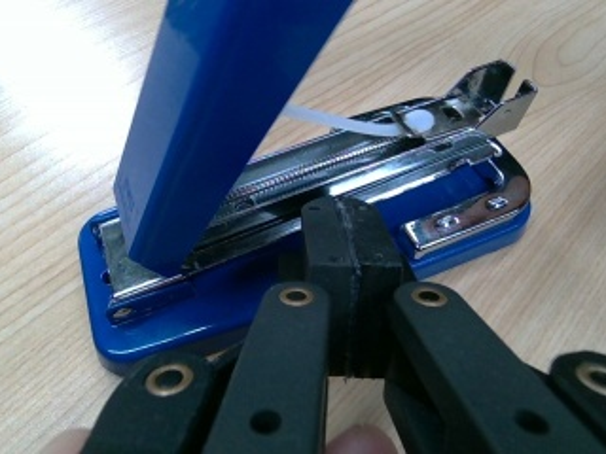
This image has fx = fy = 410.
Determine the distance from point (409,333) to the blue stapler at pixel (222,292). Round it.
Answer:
About 6 centimetres apart.
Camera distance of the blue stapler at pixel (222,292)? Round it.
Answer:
That's 11 centimetres.
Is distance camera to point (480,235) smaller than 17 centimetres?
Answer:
Yes.
